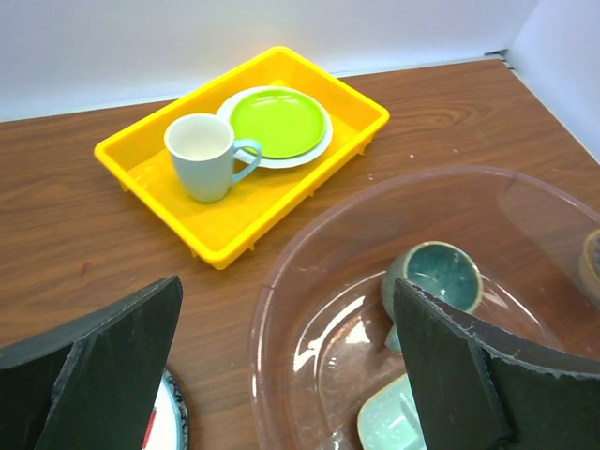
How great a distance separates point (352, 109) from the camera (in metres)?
0.61

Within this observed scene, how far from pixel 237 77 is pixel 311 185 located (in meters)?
0.24

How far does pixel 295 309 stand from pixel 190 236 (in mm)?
149

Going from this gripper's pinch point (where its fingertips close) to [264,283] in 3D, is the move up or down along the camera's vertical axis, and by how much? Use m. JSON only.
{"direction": "down", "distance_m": 0.022}

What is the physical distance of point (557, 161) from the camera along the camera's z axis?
65.7 cm

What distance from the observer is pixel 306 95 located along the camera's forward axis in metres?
0.61

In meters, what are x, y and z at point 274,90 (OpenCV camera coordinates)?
(-0.052, -0.226, 0.599)

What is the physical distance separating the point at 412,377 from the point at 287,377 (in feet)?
1.04

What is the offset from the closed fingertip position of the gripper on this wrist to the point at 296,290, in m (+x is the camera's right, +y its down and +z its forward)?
(-0.001, 0.038, 0.218)

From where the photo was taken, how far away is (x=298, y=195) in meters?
0.48

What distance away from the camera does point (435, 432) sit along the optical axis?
10.2cm

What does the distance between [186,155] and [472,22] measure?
0.67m

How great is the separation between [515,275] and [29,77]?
30.92 inches

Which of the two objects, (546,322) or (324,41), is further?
(324,41)

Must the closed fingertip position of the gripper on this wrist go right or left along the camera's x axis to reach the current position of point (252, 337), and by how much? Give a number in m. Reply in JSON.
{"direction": "left", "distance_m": 0.033}

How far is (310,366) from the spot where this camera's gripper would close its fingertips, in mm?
306

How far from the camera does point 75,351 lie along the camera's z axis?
8.0 centimetres

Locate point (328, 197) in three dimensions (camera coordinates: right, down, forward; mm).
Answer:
(34, -47, 556)

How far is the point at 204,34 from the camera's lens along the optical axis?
1.943ft

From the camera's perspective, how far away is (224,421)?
38.5cm

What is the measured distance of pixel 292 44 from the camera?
2.170 feet

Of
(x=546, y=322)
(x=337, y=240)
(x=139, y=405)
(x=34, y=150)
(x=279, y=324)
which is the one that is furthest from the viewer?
(x=34, y=150)

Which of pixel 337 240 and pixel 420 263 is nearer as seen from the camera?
pixel 337 240

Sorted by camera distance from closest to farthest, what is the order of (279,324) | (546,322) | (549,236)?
(279,324) → (549,236) → (546,322)

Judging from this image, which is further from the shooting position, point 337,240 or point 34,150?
point 34,150

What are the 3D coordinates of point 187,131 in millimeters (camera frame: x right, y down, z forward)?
(-154, -125, 471)
